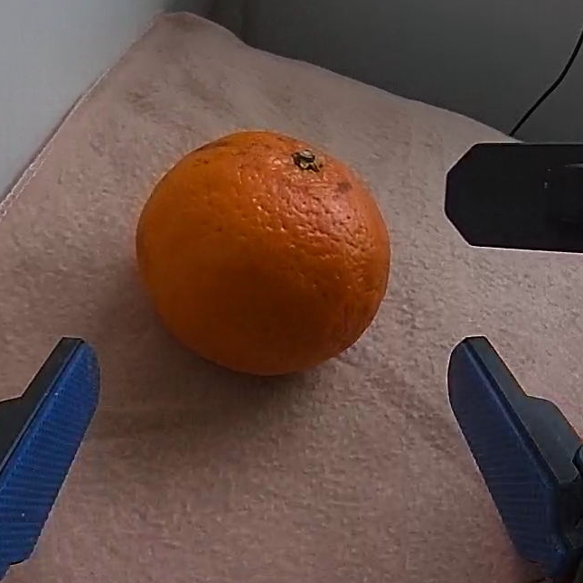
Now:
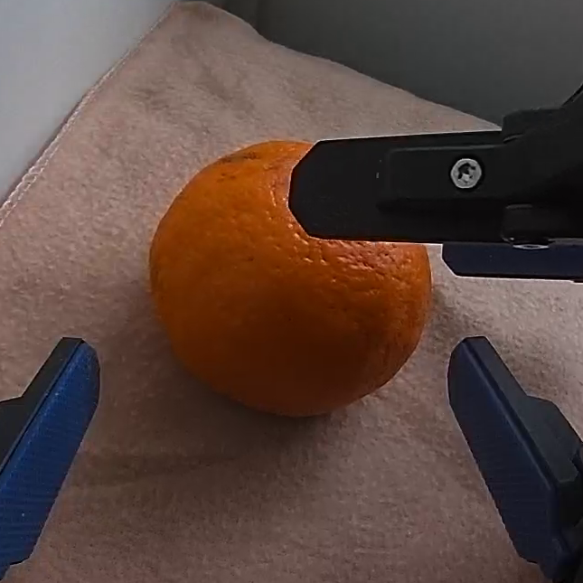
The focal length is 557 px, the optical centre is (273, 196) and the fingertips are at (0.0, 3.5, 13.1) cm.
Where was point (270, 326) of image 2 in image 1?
[241, 291]
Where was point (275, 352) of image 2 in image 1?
[244, 311]
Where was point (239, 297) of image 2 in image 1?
[212, 265]
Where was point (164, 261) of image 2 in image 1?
[147, 238]
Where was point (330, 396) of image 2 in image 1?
[298, 355]
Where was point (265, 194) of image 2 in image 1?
[232, 175]
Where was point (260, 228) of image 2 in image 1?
[228, 202]
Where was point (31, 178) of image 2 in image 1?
[31, 173]
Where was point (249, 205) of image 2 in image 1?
[218, 184]
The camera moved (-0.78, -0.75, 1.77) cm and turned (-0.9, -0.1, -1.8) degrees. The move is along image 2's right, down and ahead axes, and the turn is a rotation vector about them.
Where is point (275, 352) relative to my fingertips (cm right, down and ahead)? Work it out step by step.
In image 1: (244, 311)
Lens distortion: small
Without the rotation = (244, 311) rotated by (0.9, 0.1, 1.8) degrees = (242, 301)
Parallax in y = 301 - 352 = -51 px
Pixels from centre = 301 - 196 = 105 px
Depth = (focal length * move down - pixels from centre * move ahead) / parallax = (557 * (-0.75) - 105 * 1.77) / (-51) = (-417.75 - 185.85) / (-51) = -603.6 / (-51) = 11.8 cm
Right of the camera = (x - centre x) * depth / focal length = (275 - 273) * 11.8 / 557 = 0.0 cm
Down from the camera = (y - centre y) * depth / focal length = (352 - 196) * 11.8 / 557 = 3.3 cm
Offset = (right, down, depth) - fingertips = (0.0, 3.3, 11.8) - (0.0, 3.5, 13.1) = (0.0, -0.2, -1.3) cm
Would closing now pinch that exact spot? yes
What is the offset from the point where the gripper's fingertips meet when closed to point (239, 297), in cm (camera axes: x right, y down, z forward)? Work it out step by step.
In image 1: (212, 265)
Lens distortion: small
Without the rotation = (212, 265) rotated by (0.9, 0.1, 1.8) degrees = (211, 254)
Parallax in y = 254 - 297 = -43 px
Pixels from centre = 254 - 196 = 58 px
Depth = (focal length * move down - pixels from centre * move ahead) / parallax = (557 * (-0.75) - 58 * 1.77) / (-43) = (-417.75 - 102.66) / (-43) = -520.41 / (-43) = 12.1 cm
Right of the camera = (x - centre x) * depth / focal length = (239 - 273) * 12.1 / 557 = -0.7 cm
Down from the camera = (y - centre y) * depth / focal length = (297 - 196) * 12.1 / 557 = 2.2 cm
Offset = (right, down, depth) - fingertips = (-0.7, 2.2, 12.1) - (0.0, 3.5, 13.1) = (-0.7, -1.3, -1.0) cm
Would closing now pinch that exact spot? maybe
